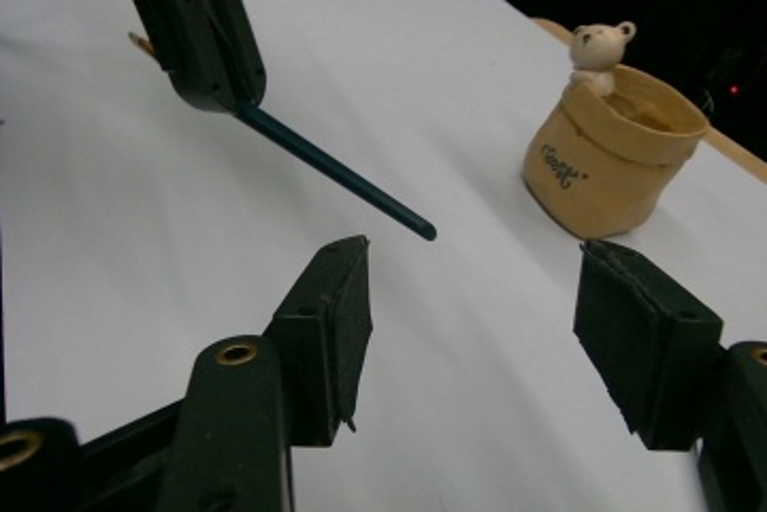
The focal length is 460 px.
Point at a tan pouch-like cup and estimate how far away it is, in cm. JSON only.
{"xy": [614, 144], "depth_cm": 23.4}
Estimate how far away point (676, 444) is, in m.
0.076
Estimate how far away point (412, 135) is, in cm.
31.6
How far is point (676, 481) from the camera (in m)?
0.182
